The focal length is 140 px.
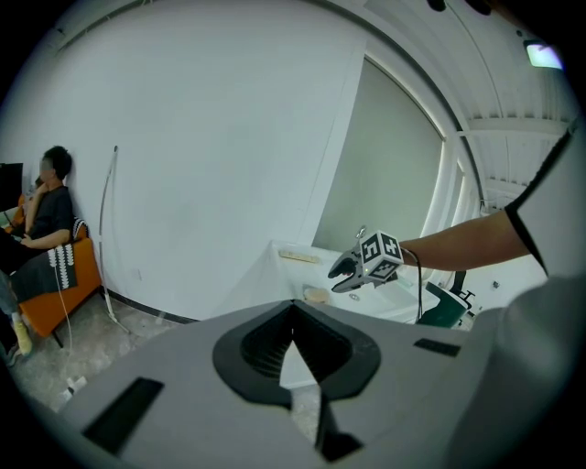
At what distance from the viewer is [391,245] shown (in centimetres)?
26.0

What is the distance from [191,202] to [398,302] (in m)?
1.275

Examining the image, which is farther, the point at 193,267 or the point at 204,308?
the point at 204,308

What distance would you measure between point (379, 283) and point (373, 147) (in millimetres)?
1039

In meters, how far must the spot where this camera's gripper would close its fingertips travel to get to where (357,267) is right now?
0.267

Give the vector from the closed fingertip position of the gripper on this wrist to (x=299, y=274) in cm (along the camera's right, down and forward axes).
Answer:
(2.4, 13.0, 49.6)

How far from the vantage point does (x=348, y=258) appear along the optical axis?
361 millimetres

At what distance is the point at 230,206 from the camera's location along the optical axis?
2.058 feet

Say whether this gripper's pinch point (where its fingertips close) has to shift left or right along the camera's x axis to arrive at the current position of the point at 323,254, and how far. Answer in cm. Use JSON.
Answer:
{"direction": "right", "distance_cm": 17.3}

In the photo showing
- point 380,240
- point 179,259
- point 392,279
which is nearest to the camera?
point 380,240

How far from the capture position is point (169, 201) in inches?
21.27

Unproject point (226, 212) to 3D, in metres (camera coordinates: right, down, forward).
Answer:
(-0.321, -0.100, 0.632)

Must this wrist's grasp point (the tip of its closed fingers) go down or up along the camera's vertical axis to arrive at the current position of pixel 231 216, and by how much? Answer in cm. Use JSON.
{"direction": "up", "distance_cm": 13.7}

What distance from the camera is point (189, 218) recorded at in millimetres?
591

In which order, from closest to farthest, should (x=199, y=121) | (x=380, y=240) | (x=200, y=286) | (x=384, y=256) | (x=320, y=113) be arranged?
(x=384, y=256) → (x=380, y=240) → (x=199, y=121) → (x=320, y=113) → (x=200, y=286)

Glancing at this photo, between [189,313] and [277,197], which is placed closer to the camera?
[277,197]

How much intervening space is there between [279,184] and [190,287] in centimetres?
79.5

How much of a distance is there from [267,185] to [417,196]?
1513mm

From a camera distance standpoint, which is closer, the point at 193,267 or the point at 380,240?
the point at 380,240

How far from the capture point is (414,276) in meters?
1.091

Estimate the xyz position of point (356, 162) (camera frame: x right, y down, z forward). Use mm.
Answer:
(455, -506, 871)

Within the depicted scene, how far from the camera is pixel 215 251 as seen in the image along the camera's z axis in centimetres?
67.7

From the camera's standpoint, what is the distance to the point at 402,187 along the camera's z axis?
103.4 centimetres

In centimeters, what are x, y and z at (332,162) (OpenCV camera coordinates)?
(21.4, -38.0, 67.6)

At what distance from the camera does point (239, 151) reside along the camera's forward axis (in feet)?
1.833

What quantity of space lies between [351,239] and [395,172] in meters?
0.707

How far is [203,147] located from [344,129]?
2.384 ft
